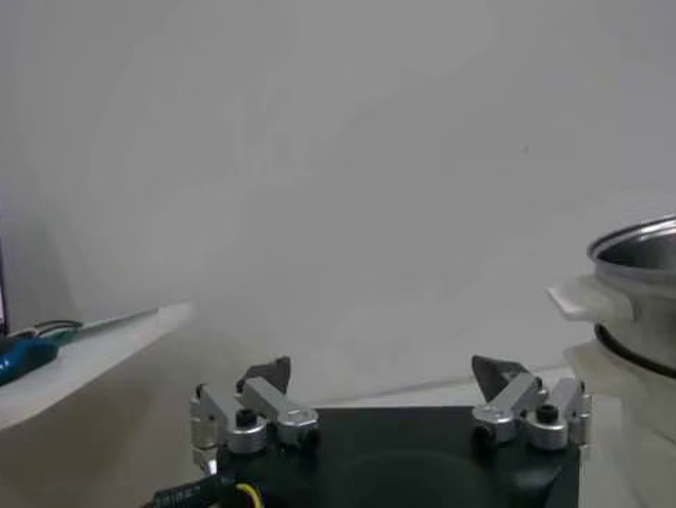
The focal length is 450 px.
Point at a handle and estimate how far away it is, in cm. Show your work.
Pixel: (585, 298)
Opposite edges: (552, 298), (628, 298)
Apparent size = 628 - 552 = 76 px
Physical size ≈ 5.7 cm
Depth = focal length * physical size / apparent size = 450 * 5.7 / 76 = 33.8 cm
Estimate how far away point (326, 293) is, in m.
0.698
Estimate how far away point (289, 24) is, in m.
0.644
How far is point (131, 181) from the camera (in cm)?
70.8
